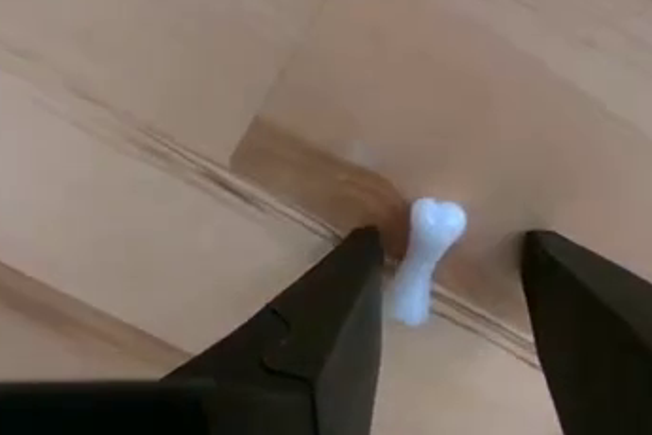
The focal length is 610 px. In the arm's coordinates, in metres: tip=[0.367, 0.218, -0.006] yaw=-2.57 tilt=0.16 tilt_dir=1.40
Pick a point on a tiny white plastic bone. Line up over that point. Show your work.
Tiny white plastic bone: pixel (439, 216)
Where the gripper would land: (465, 250)
Error right in the image ≈ -0.005 m
Error up in the image ≈ 0.008 m
Image right, in the arm's axes = (cos(yaw), sin(yaw)) = (cos(-2.57), sin(-2.57)) = (-0.841, -0.541)
Image up, in the arm's axes = (-sin(yaw), cos(yaw)) = (0.541, -0.841)
Move = error right × image right + error up × image up = -0.005 × (-0.841, -0.541) + 0.008 × (0.541, -0.841) = (0.009, -0.004) m
New position = tip + move = (0.367, 0.218) + (0.009, -0.004) = (0.376, 0.214) m
Distance to move = √(0.009² + (-0.004)²) = 0.010 m
Lined up before the move (within 0.02 m)? 0.010 < 0.02, so yes
